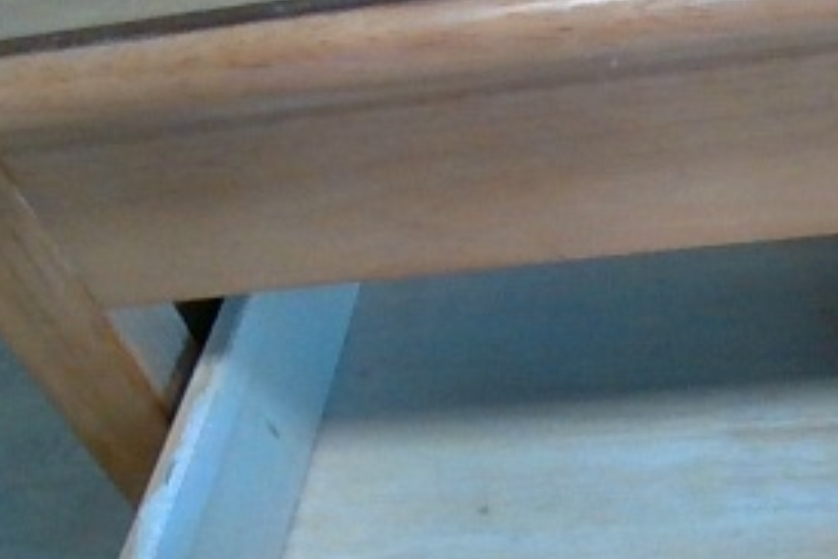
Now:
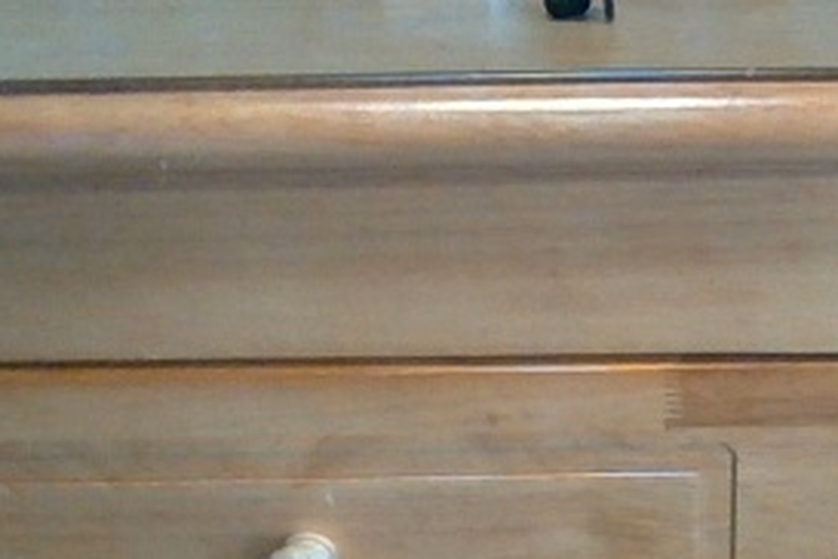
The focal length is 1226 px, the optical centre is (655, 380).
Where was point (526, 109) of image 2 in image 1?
out of view
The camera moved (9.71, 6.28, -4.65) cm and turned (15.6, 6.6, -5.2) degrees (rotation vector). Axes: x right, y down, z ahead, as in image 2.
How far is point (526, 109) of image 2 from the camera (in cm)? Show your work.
In image 1: out of view, so can't triangulate
Depth by eye ≈ 33.3 cm
